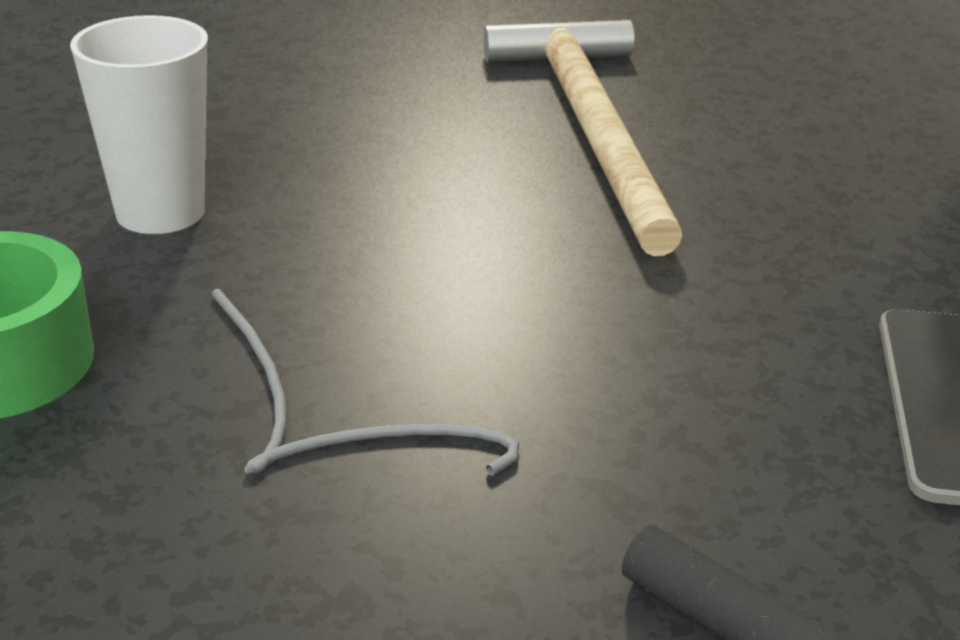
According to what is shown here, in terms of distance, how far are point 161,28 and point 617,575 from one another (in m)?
0.430

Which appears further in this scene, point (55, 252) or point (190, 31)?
point (190, 31)

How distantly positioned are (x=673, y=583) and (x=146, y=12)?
0.740 metres

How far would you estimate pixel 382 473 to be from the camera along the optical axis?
0.628 metres

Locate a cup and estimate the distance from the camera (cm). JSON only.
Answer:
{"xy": [148, 116], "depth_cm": 75.6}

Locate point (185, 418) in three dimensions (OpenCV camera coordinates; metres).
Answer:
(-0.141, 0.047, 0.659)

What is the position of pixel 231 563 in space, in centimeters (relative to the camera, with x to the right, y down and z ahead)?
(-10.5, 10.2, 57.7)

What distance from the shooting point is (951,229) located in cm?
83.0

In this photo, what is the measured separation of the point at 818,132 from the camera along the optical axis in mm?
939

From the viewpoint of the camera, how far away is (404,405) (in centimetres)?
67.1

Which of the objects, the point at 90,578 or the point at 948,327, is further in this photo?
the point at 948,327

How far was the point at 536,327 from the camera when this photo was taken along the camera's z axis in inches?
28.79

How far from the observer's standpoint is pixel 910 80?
1.017 metres

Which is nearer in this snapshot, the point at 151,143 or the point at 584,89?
the point at 151,143

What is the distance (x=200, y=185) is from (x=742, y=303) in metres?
0.322

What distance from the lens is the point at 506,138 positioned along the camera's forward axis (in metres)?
0.921

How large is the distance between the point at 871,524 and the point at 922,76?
523 mm

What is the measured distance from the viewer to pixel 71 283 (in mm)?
668
